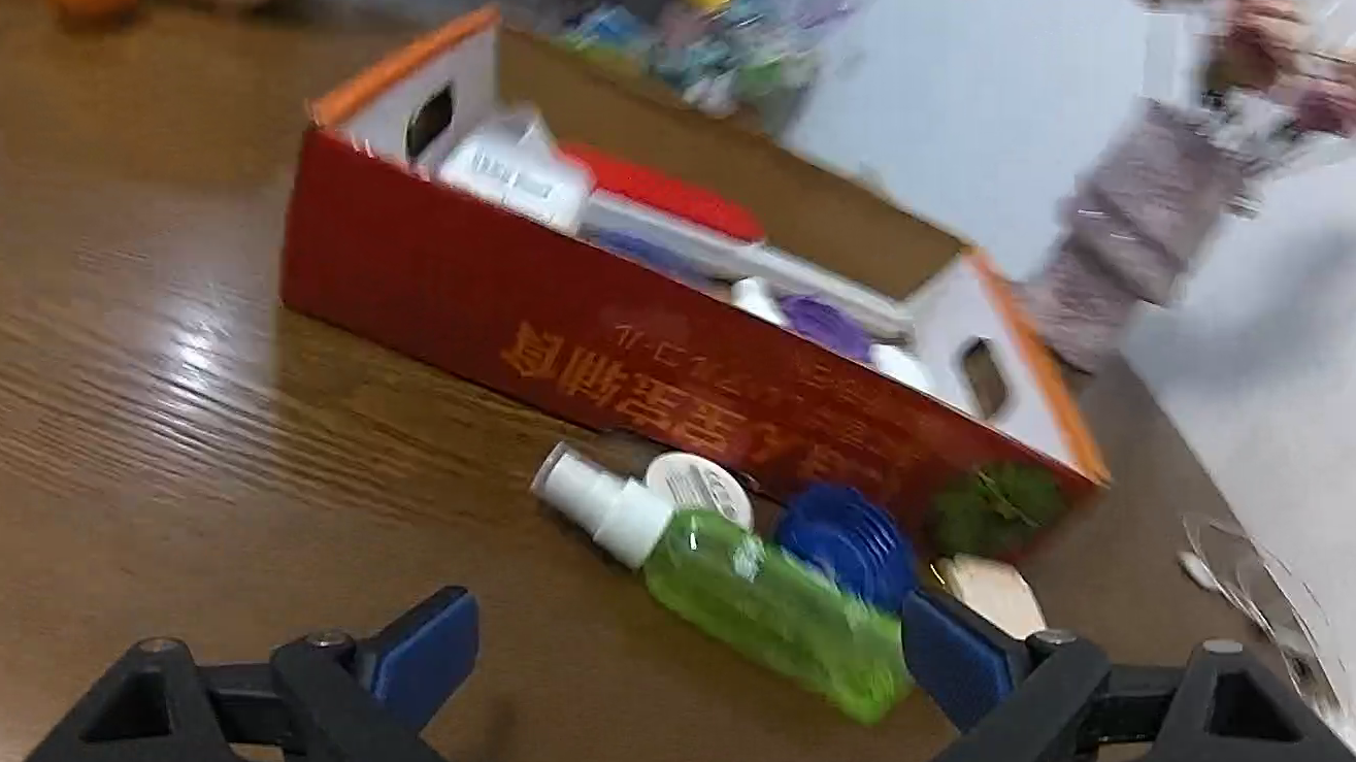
Query: Was the camera aimed too far right to have the orange cardboard box at 402,260 centred?
Result: Yes.
Query: Which border of the image, right or left, is farther from the orange cardboard box at 402,260?
Result: Right.
